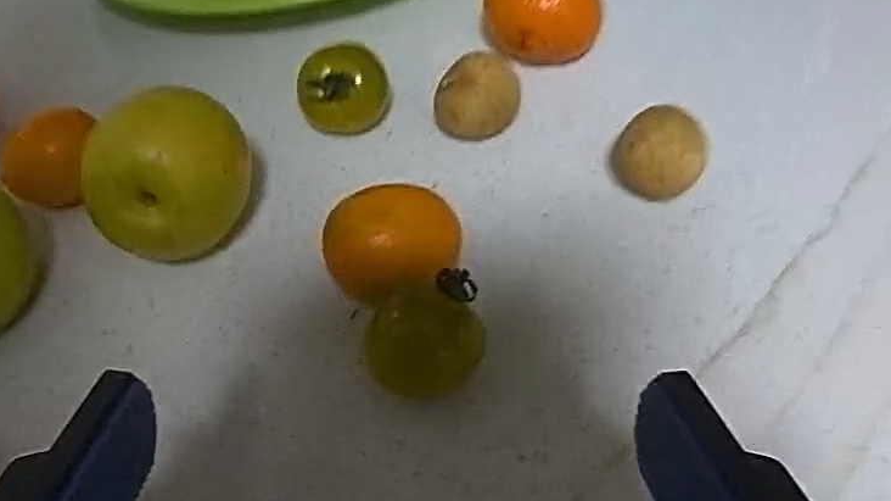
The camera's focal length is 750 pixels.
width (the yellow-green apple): 0.05 m
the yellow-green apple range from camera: 0.19 m
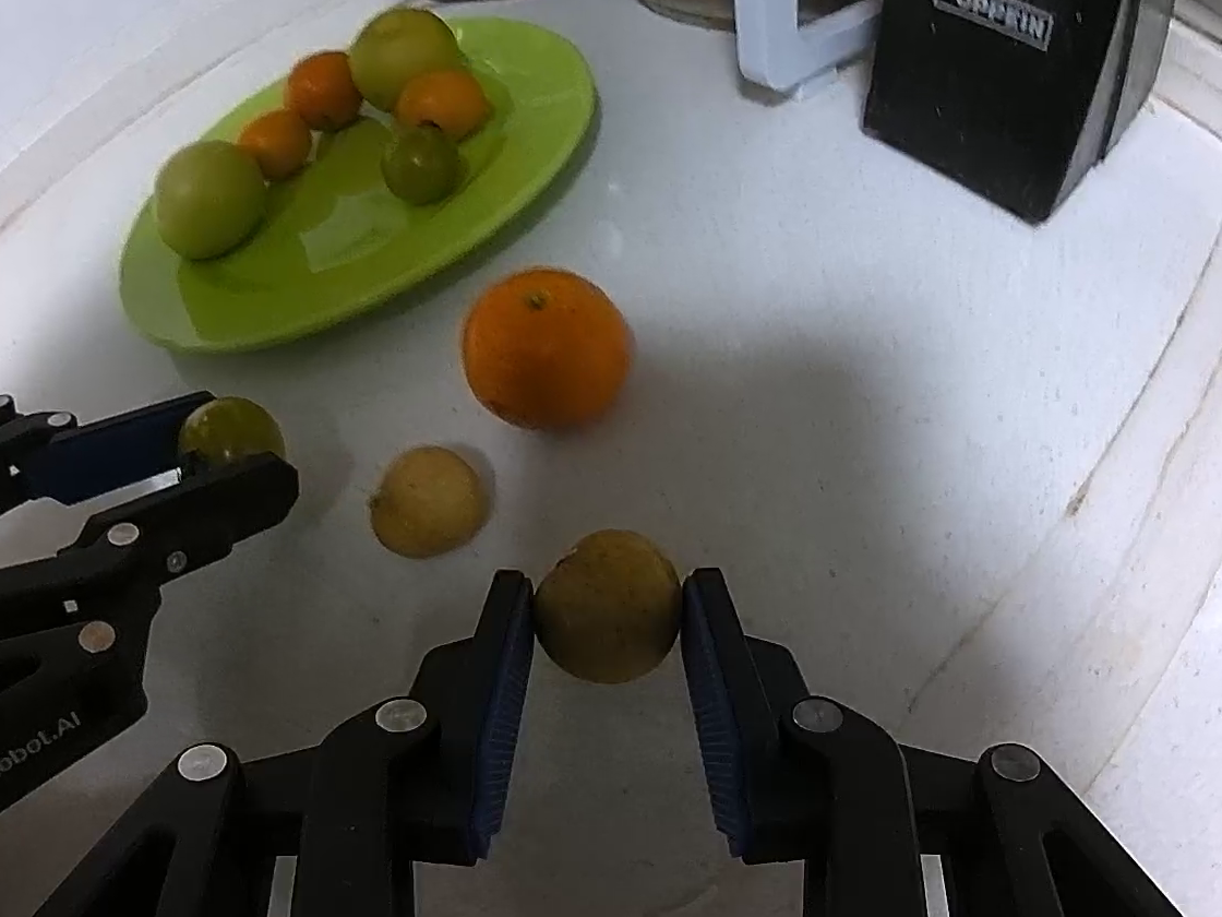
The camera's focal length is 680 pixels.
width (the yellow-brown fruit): 0.03 m
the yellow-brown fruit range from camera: 0.11 m
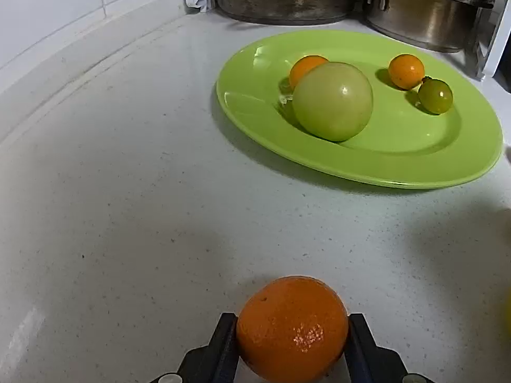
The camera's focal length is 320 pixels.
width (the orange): 0.04 m
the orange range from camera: 0.10 m
